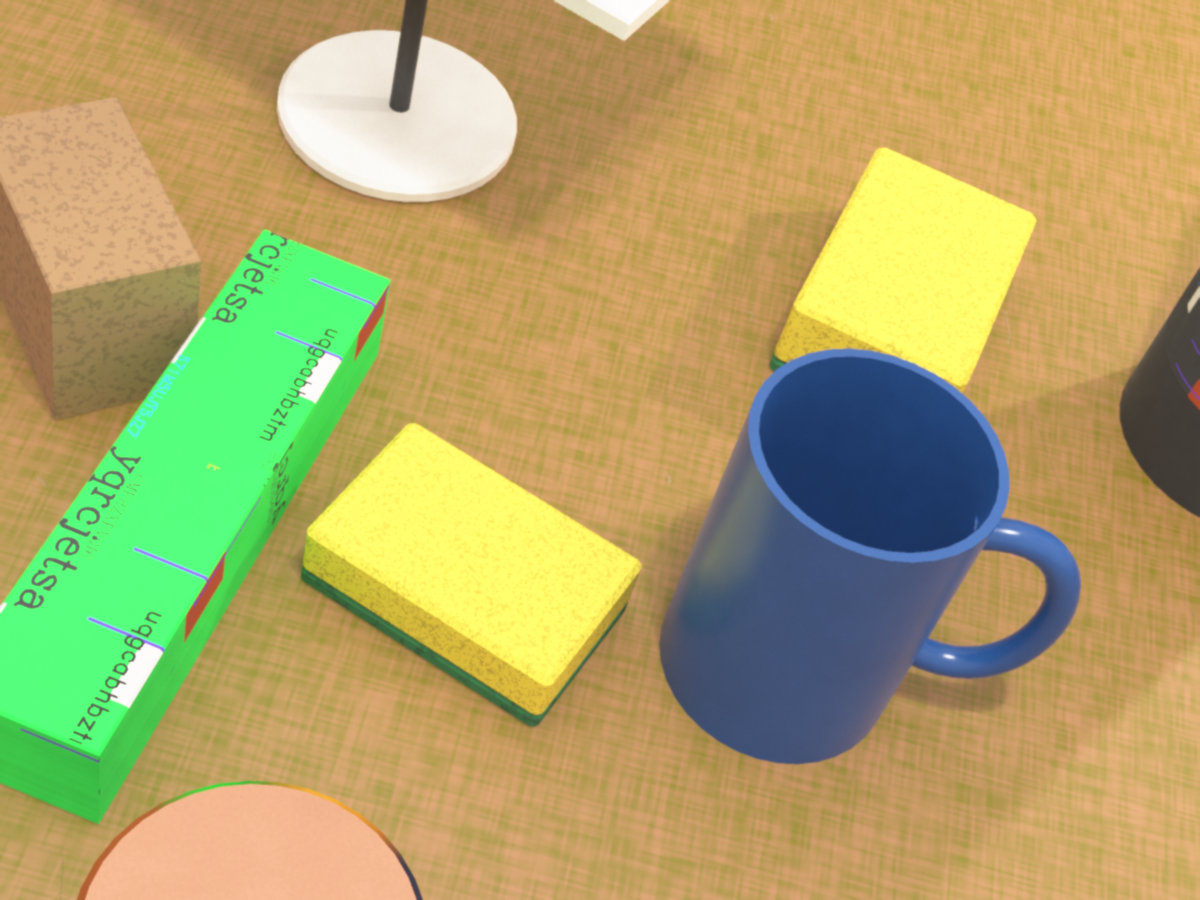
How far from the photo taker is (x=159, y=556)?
0.537m

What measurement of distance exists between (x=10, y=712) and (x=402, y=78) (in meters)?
0.303

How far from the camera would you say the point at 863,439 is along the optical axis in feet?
1.878

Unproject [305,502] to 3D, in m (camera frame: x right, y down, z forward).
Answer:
(-0.093, 0.017, 0.607)

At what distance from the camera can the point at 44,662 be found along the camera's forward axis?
20.02 inches

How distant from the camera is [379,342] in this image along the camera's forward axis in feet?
2.116

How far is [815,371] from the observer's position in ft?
1.790

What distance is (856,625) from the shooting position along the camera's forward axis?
0.524m

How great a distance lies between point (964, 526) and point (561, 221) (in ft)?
0.745

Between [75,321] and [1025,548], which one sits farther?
[75,321]

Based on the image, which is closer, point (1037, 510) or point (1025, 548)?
point (1025, 548)

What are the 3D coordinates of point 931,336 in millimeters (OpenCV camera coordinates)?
(115, -39, 662)

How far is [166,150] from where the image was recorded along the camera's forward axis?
0.692 metres

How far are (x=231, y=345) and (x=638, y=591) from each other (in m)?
0.150

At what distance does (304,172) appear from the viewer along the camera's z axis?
27.54 inches

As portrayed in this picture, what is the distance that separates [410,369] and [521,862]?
185mm

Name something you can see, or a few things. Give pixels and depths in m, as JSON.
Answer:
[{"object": "box", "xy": [177, 520], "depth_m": 0.545}]

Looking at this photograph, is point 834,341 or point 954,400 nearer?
point 954,400
